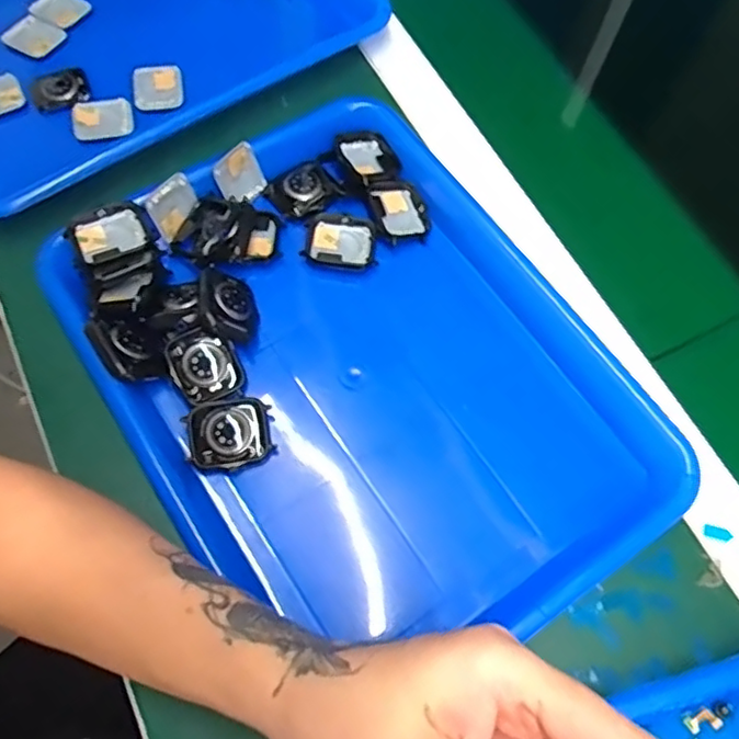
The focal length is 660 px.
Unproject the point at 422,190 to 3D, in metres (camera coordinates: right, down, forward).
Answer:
(0.036, -0.120, 0.440)

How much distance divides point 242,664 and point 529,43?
63.2 centimetres

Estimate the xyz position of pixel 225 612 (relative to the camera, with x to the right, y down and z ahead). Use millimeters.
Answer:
(-57, 95, 258)

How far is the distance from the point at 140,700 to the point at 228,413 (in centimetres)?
14.5

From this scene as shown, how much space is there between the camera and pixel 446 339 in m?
0.403

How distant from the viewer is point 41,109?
17.74 inches

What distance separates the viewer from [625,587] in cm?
35.3

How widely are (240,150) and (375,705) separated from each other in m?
0.323

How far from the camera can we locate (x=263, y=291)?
1.327 ft

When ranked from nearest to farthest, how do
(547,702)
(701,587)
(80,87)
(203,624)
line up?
1. (547,702)
2. (203,624)
3. (701,587)
4. (80,87)

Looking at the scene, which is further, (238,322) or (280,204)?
(280,204)

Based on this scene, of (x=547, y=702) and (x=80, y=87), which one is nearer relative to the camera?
(x=547, y=702)

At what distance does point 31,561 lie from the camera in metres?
0.285

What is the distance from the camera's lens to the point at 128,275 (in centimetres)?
38.5

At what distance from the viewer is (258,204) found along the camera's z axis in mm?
425

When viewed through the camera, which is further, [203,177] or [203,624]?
[203,177]

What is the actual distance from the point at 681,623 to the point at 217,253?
32.7cm

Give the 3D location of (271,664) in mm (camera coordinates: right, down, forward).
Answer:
(-36, 108, 240)

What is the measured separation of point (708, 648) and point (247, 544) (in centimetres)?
24.6

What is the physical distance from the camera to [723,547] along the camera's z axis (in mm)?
361

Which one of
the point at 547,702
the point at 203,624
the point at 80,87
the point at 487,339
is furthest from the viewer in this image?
the point at 80,87

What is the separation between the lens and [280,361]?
387 millimetres

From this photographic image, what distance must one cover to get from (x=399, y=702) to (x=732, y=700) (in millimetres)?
209
